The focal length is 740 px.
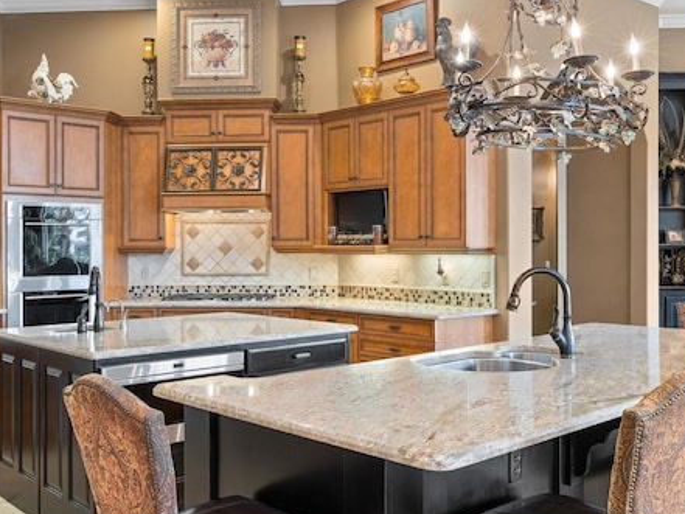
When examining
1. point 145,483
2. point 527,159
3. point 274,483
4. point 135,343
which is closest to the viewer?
point 145,483

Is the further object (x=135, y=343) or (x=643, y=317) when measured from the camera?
(x=643, y=317)

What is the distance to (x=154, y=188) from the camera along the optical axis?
6.47 m

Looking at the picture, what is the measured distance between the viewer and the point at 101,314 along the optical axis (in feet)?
12.7

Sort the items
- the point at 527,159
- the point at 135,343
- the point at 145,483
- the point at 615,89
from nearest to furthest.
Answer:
1. the point at 145,483
2. the point at 615,89
3. the point at 135,343
4. the point at 527,159

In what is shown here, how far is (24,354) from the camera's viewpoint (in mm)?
3603

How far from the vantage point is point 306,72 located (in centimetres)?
664

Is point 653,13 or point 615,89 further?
point 653,13

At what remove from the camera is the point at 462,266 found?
5.66 meters

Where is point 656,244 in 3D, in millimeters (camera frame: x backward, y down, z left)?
(-6339, -106, -2690)

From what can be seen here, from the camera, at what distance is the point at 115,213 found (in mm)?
6428

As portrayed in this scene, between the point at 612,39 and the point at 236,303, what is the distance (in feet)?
12.3

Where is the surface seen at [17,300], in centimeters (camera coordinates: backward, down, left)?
(-566, 34, 251)

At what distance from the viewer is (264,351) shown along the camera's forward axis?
372 centimetres

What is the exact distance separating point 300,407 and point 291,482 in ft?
0.72

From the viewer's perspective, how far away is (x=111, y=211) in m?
6.37

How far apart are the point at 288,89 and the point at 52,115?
2.02 meters

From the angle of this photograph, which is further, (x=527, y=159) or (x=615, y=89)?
(x=527, y=159)

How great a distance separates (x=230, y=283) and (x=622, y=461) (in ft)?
17.8

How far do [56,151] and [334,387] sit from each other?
4521 mm

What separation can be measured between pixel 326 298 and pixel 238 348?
114 inches

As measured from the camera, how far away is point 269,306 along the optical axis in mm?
5997

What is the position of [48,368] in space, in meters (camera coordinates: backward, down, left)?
(-3.40, 0.52, 1.36)
